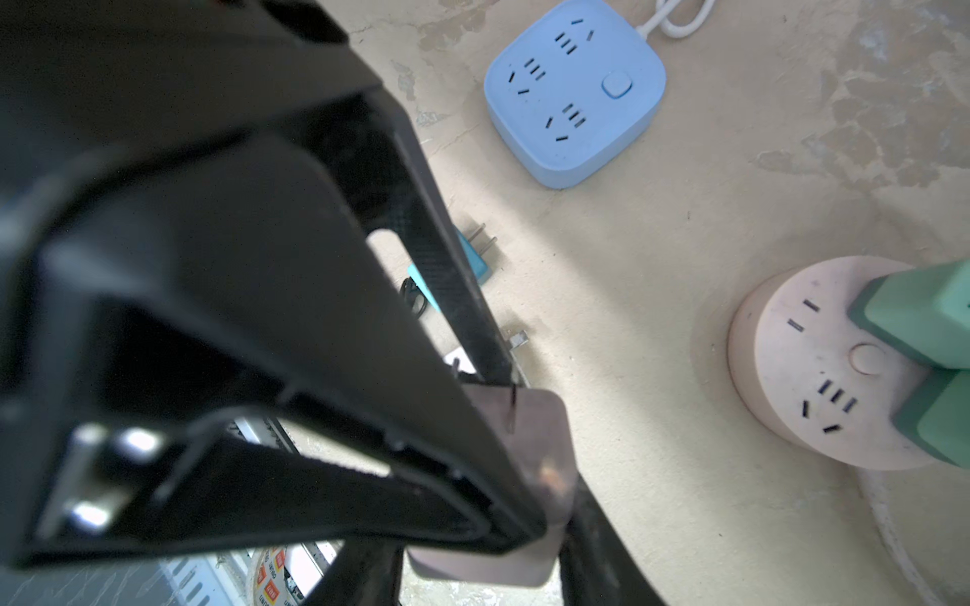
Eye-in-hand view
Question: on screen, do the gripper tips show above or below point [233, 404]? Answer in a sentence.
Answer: The gripper tips appear below point [233, 404] in the picture.

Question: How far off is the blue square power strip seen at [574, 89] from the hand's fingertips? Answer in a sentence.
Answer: Right now, the blue square power strip seen at [574, 89] is 227 millimeters from the gripper tips.

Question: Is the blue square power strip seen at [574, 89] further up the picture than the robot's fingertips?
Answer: Yes.

